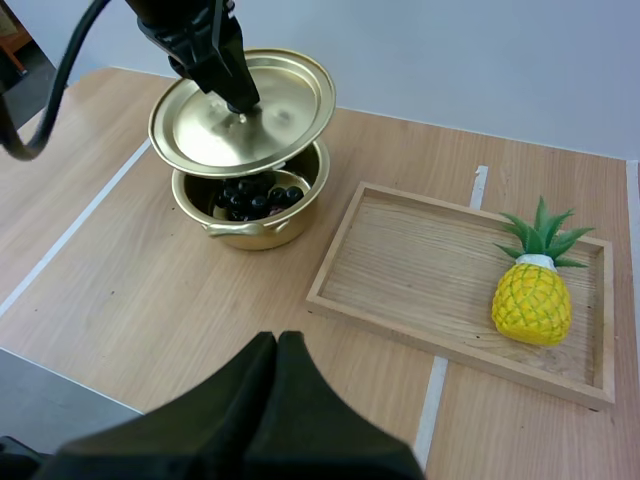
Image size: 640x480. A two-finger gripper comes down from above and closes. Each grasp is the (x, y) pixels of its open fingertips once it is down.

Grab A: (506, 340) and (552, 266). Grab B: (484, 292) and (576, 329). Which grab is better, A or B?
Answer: B

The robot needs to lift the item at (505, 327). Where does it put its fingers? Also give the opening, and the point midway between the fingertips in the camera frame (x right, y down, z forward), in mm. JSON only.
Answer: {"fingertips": [[493, 267], [579, 316]], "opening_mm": 78, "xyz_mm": [184, 41, 337]}

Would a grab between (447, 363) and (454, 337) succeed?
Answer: Yes

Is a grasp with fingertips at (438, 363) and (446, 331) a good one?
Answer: Yes

